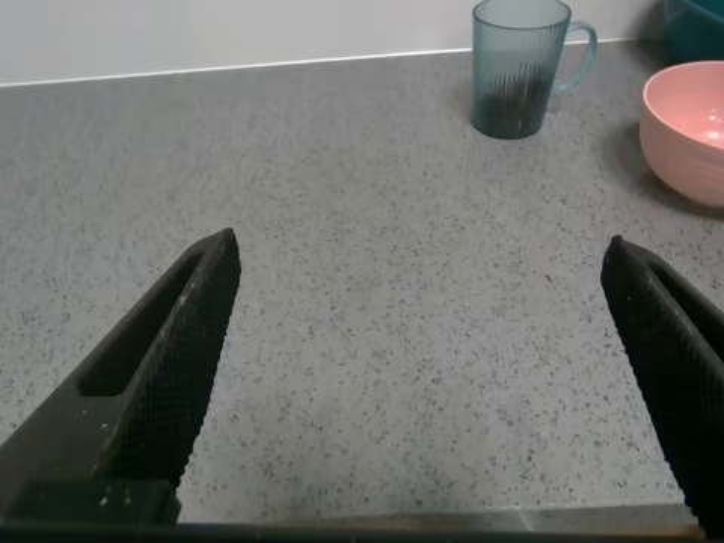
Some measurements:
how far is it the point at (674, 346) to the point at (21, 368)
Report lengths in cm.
37.4cm
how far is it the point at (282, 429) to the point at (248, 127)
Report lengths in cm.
35.8cm
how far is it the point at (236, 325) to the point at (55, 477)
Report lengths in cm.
27.9cm
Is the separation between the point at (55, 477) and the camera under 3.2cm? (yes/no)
no
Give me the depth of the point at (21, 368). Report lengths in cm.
32.7cm
